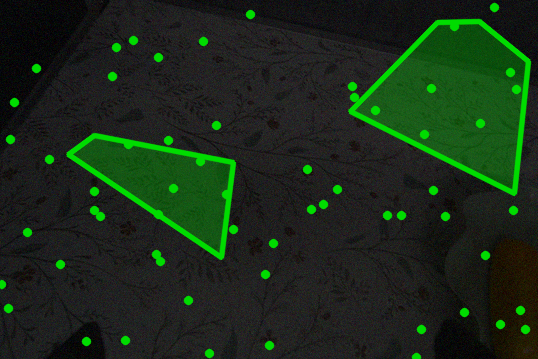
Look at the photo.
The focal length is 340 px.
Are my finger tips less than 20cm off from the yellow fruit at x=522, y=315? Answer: No.
